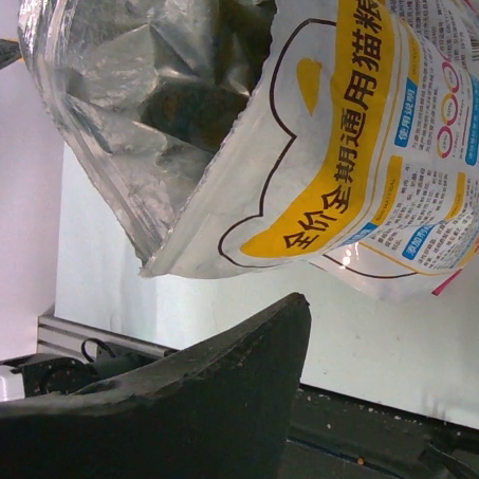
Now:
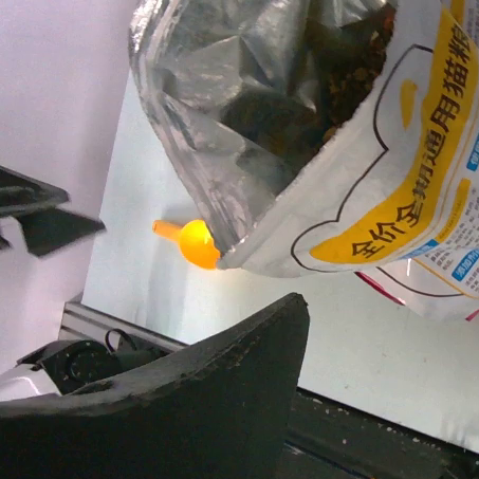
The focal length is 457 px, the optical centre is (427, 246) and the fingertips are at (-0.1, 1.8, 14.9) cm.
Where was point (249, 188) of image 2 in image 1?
[172, 189]
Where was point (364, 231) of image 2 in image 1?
[292, 222]
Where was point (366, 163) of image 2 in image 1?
[275, 153]
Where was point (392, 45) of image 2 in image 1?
[277, 23]
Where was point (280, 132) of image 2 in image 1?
[214, 123]
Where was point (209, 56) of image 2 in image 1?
[118, 50]
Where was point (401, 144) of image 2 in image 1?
[309, 129]
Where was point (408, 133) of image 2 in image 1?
[317, 116]
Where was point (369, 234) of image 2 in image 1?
[299, 225]
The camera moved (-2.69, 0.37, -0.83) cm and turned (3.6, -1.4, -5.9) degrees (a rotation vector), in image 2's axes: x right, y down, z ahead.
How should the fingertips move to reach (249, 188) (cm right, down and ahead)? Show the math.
In image 1: (172, 189)
Lens distortion: small
Corrected for the turn = (172, 189) rotated by (-3.6, 1.4, 5.9) degrees = (194, 194)
Disparity in x = 194 − 249 = -55 px
Pixels from centre = 194 − 427 = -233 px
Depth = (focal length × move right − pixels from centre × move ahead) ÷ disparity = (457 × (-2.69) − (-233) × (-0.83)) ÷ (-55) = (-1229.33 − 193.39) ÷ (-55) = -1422.72 ÷ (-55) = 25.9 cm
Right of the camera = (x − centre x) × depth ÷ focal length = (249 − 427) × 25.9 ÷ 457 = -10.1 cm
Down from the camera = (y − centre y) × depth ÷ focal length = (188 − 246) × 25.9 ÷ 457 = -3.3 cm
From the fingertips = (right, down, depth) − fingertips = (-10.1, -3.3, 25.9) − (-0.1, 1.8, 14.9) = (-10.0, -5.1, 11.0) cm
Would the fingertips close on that exact spot? no
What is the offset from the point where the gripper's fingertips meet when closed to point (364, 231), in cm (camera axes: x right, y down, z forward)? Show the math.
In image 1: (292, 222)
Lens distortion: small
Corrected for the turn = (292, 222) rotated by (-3.6, 1.4, 5.9) degrees = (306, 238)
Disparity in x = 306 − 364 = -58 px
Pixels from centre = 306 − 427 = -121 px
Depth = (focal length × move right − pixels from centre × move ahead) ÷ disparity = (457 × (-2.69) − (-121) × (-0.83)) ÷ (-58) = (-1229.33 − 100.43) ÷ (-58) = -1329.76 ÷ (-58) = 22.9 cm
Right of the camera = (x − centre x) × depth ÷ focal length = (364 − 427) × 22.9 ÷ 457 = -3.2 cm
Down from the camera = (y − centre y) × depth ÷ focal length = (231 − 246) × 22.9 ÷ 457 = -0.8 cm
From the fingertips = (right, down, depth) − fingertips = (-3.2, -0.8, 22.9) − (-0.1, 1.8, 14.9) = (-3.1, -2.6, 8.0) cm
Would the fingertips close on that exact spot? no
